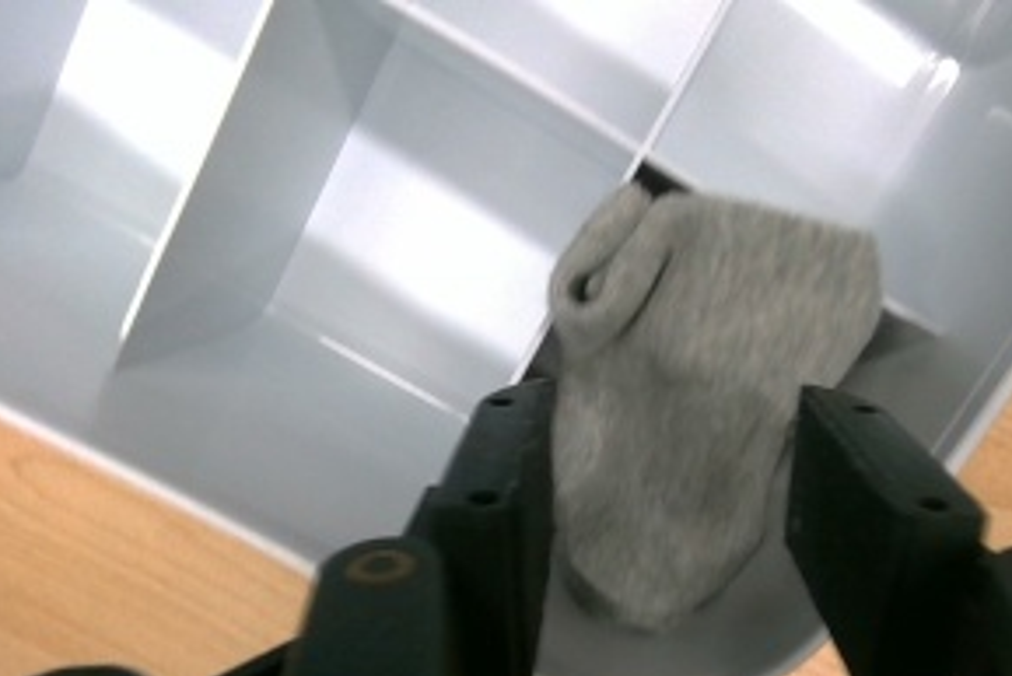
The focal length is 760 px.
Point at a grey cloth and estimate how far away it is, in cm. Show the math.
Location: (712, 288)
Edges: (567, 569), (763, 209)
Span in pixels = sqrt((763 - 567)^2 + (569 - 209)^2) = 410 px
Real span: about 6.8 cm
Depth = focal length * real span / span in pixels = 760 * 6.8 / 410 = 12.6 cm
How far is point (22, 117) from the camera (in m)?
0.166
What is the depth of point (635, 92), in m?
0.172
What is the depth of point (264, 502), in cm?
12.0
